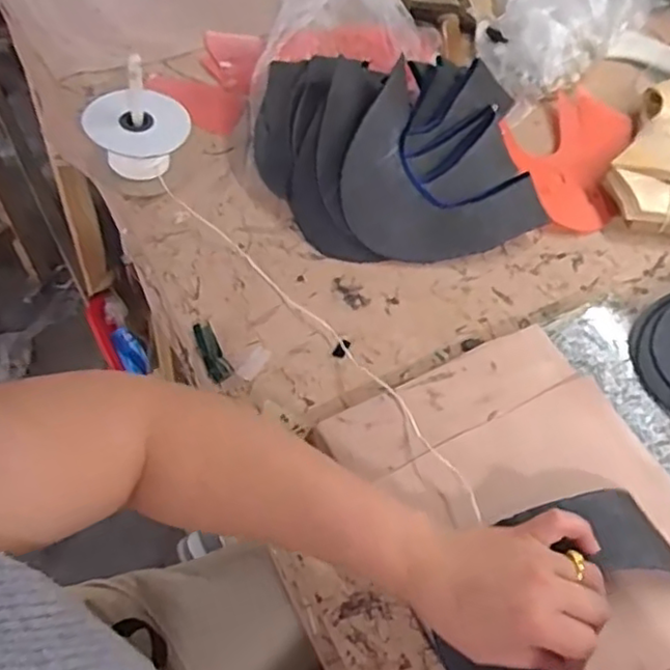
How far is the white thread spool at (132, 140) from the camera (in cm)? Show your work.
Edge pixels: (81, 125), (191, 125)
Real size ≈ 10.1 cm
Apparent size = 191 - 81 = 110 px
Focal length ≈ 680 px
Distance = focal length · real size / apparent size = 680 · 10.1 / 110 = 62.4 cm
